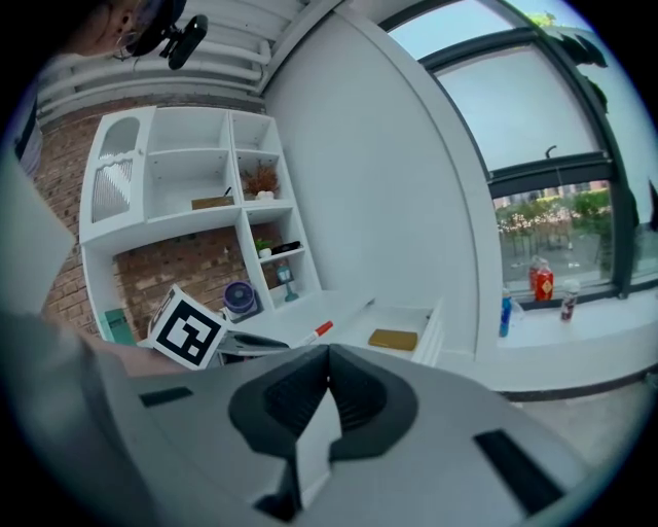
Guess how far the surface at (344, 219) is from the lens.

Approximately 76.3 cm.

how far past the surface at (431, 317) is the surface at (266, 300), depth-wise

Depth difference is 34.7 cm.

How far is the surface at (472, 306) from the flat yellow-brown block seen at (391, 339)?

Close to 39.0 cm.

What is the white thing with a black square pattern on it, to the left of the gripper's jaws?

It is a white block or panel bearing a black-and-white fiducial marker.

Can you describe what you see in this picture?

A gripper is in front of a white desk and shelf unit against a brick wall, with an open drawer, a person partly visible on the left, and a large window on the right with drink containers on its sill.

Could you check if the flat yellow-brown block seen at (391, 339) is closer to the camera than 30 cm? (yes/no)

No

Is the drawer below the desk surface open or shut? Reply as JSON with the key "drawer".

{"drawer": "open"}

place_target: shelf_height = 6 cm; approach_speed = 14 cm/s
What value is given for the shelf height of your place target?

The shelf height is given as 6 cm.

